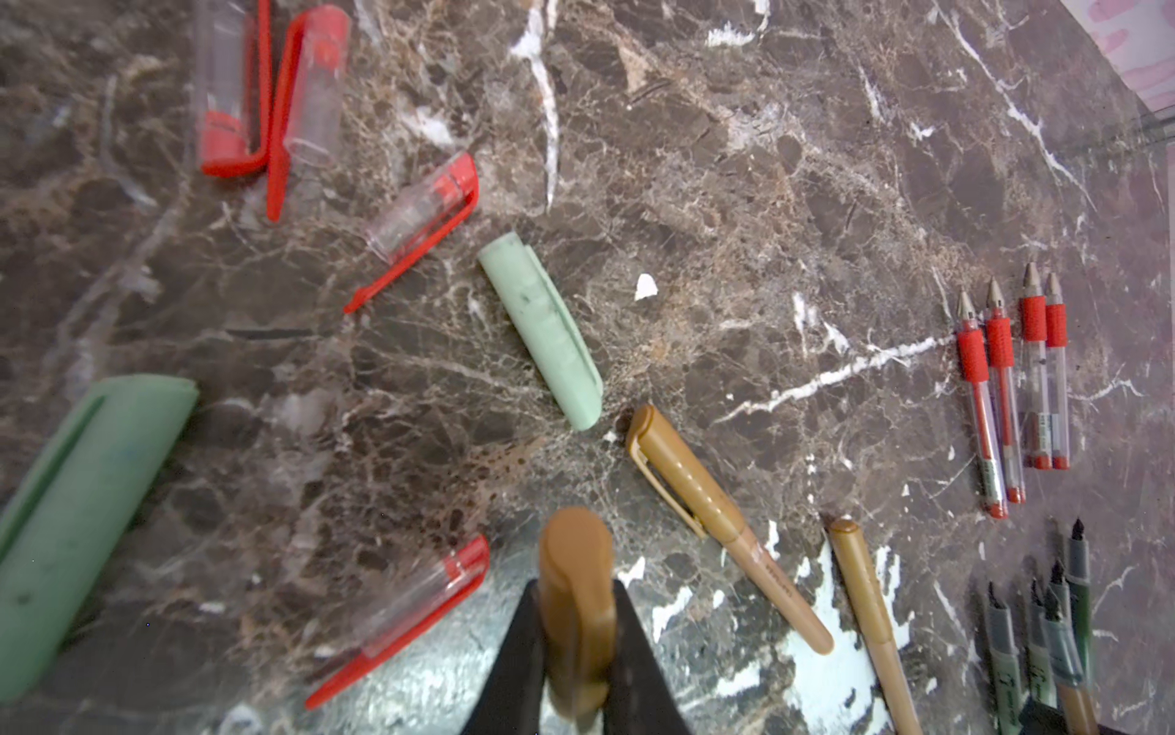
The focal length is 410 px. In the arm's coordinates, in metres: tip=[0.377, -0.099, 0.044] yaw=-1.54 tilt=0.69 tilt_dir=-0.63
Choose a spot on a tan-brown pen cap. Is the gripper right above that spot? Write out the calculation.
Tan-brown pen cap: pixel (577, 603)
Spot straight below the gripper: (522, 548)
Error right in the picture ≈ -0.012 m (measured in the arm's xy plane; from this camera angle, the point appears right of the landing spot)
Error up in the picture ≈ 0.012 m (measured in the arm's xy plane; from this camera angle, the point appears below the landing spot)
Picture right, in the arm's axes = (cos(yaw), sin(yaw)) = (cos(-1.54), sin(-1.54)) = (0.031, -1.000)
Picture up, in the arm's axes = (-sin(yaw), cos(yaw)) = (1.000, 0.031)
Move = error right × picture right + error up × picture up = -0.012 × (0.031, -1.000) + 0.012 × (1.000, 0.031) = (0.012, 0.012) m
Goal = tip + move = (0.377, -0.099) + (0.012, 0.012) = (0.389, -0.087) m
Distance to move = √(0.012² + 0.012²) = 0.017 m
Lined up (within 0.02 m)? 0.017 < 0.02, so yes
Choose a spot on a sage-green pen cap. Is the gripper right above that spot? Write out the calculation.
Sage-green pen cap: pixel (524, 286)
Spot straight below the gripper: (522, 548)
Error right in the picture ≈ -0.005 m
Error up in the picture ≈ 0.072 m
Picture right, in the arm's axes = (cos(yaw), sin(yaw)) = (cos(-1.54), sin(-1.54)) = (0.031, -1.000)
Picture up, in the arm's axes = (-sin(yaw), cos(yaw)) = (1.000, 0.031)
Move = error right × picture right + error up × picture up = -0.005 × (0.031, -1.000) + 0.072 × (1.000, 0.031) = (0.072, 0.007) m
Goal = tip + move = (0.377, -0.099) + (0.072, 0.007) = (0.449, -0.092) m
Distance to move = √(0.072² + 0.007²) = 0.072 m
Lined up (within 0.02 m)? 0.072 ≥ 0.02, so no
